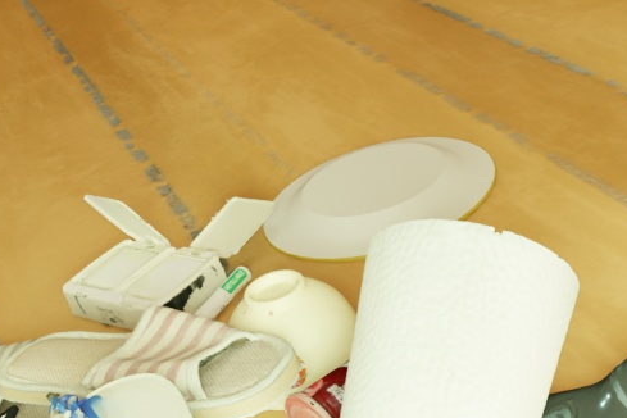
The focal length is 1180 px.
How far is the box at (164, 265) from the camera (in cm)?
109.3
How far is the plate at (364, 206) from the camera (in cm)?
112.5
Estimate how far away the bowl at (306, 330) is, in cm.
91.3
